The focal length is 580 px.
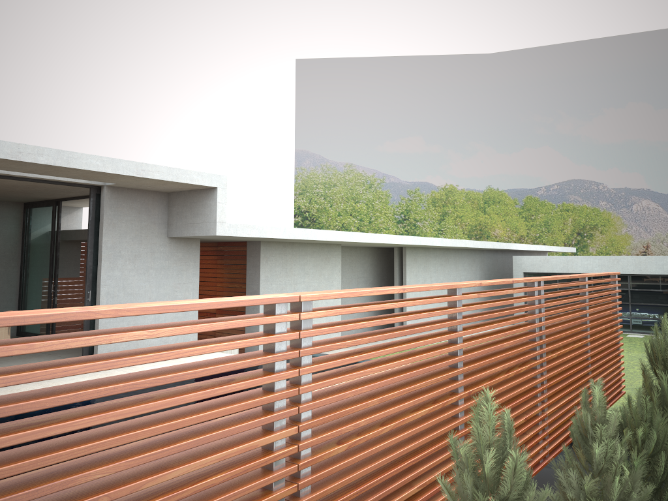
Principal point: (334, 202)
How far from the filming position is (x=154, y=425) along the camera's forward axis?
2078 mm

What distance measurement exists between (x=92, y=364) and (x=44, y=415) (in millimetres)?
227

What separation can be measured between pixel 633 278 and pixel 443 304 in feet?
22.5

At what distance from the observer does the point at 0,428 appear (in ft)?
5.68

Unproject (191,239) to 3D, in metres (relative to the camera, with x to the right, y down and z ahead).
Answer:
(-3.05, 0.79, 12.32)

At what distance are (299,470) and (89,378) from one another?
7.69 m

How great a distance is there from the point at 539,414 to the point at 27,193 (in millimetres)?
11021

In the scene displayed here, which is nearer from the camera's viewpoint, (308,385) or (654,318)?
(308,385)

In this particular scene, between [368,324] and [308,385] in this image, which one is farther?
[368,324]

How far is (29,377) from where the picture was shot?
1722 millimetres

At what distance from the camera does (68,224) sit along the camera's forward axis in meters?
15.2

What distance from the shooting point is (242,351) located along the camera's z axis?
47.3 ft

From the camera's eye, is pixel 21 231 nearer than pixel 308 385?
No

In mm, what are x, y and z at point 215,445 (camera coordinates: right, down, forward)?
(-491, 1008, 2389)

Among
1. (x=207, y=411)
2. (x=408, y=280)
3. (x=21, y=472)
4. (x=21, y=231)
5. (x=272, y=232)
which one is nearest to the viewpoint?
(x=21, y=472)

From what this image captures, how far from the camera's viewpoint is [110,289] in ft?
35.3

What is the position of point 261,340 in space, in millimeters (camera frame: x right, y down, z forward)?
(-316, 603, 2505)

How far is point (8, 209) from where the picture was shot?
45.8 feet

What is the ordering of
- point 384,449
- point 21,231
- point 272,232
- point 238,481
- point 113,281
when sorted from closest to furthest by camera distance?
point 238,481, point 384,449, point 113,281, point 272,232, point 21,231

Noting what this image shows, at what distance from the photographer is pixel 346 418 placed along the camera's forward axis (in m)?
3.11

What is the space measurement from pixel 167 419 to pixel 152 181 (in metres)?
8.50

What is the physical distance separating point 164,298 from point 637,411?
29.3 ft

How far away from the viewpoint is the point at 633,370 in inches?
531
